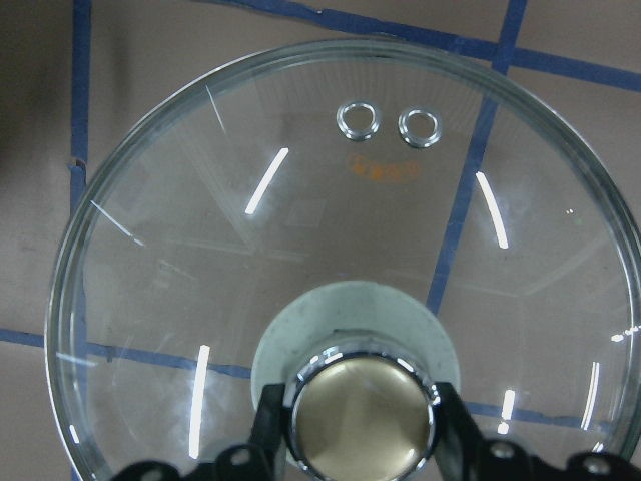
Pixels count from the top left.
Which is farther out, point (233, 281) or point (357, 363)?
(1) point (233, 281)
(2) point (357, 363)
Answer: 1
i need the depth for point (83, 225)
(1) 7.4 inches
(2) 10.9 inches
Answer: 1
What depth does the camera see point (177, 233) at?
(1) 10.3 inches
(2) 17.9 inches
Answer: 1
Tell me how much more distant point (438, 263) is than point (292, 320).
(1) 2.5 inches
(2) 5.7 inches
(3) 3.7 inches
Answer: 2
quick q: point (519, 323) under 30 inches from the cam?
(1) Yes
(2) No
Answer: 1
